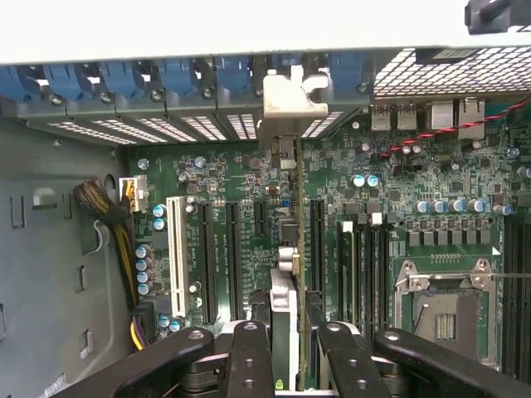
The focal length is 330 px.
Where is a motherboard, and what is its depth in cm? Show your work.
Position in the image: (408, 224)
Opposite edges: (135, 242), (515, 242)
Apparent size = 515 - 135 = 380 px
Physical size: about 28.0 cm
Distance = focal length * physical size / apparent size = 330 * 28.0 / 380 = 24.3 cm
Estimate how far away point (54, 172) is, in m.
0.165
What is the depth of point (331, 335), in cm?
10.4
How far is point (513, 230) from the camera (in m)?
0.238
